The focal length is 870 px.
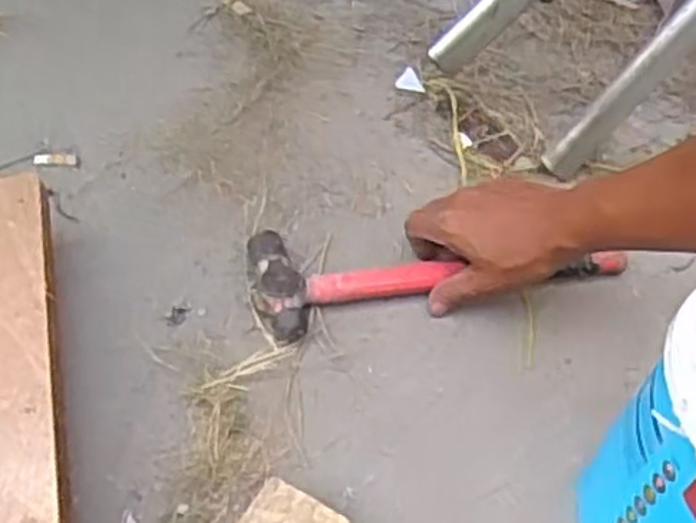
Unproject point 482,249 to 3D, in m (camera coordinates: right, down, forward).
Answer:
(0.096, -0.009, 0.618)

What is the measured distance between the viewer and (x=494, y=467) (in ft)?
1.922

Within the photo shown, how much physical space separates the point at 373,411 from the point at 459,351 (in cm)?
9.1

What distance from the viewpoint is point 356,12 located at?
88.4cm

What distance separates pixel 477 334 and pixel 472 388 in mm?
50

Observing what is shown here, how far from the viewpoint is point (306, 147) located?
29.70 inches

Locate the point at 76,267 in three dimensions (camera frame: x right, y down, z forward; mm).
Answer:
(-201, 5, 646)

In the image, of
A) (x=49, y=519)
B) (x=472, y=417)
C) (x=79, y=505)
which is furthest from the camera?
(x=472, y=417)

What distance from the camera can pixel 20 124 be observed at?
71.2cm

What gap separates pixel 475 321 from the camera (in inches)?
26.37

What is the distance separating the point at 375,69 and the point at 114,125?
25.4 cm

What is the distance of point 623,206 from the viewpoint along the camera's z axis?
52.5 centimetres

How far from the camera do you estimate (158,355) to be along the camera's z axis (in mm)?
610

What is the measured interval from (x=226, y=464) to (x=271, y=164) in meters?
0.276

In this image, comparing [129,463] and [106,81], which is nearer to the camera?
[129,463]

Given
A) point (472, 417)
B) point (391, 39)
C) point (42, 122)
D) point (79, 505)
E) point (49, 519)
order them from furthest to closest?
point (391, 39) > point (42, 122) > point (472, 417) > point (79, 505) > point (49, 519)

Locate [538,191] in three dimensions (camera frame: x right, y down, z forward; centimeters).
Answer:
(13.6, -5.0, 61.8)

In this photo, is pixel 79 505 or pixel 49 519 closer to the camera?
pixel 49 519

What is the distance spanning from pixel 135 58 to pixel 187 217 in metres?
0.182

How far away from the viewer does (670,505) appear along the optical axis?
46.1 cm

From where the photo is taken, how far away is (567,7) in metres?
0.956

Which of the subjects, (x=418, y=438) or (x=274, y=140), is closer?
(x=418, y=438)

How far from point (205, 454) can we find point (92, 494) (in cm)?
7.3
